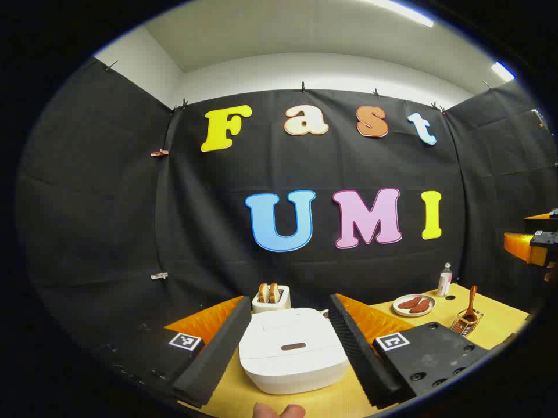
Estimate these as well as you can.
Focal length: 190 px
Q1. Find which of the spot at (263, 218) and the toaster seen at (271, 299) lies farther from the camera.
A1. The spot at (263, 218)

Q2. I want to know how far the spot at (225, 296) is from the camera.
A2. 855 mm

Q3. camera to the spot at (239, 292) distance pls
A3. 851 mm

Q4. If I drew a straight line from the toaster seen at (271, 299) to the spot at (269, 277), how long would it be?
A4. 243 mm

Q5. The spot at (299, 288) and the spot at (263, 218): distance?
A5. 425 mm

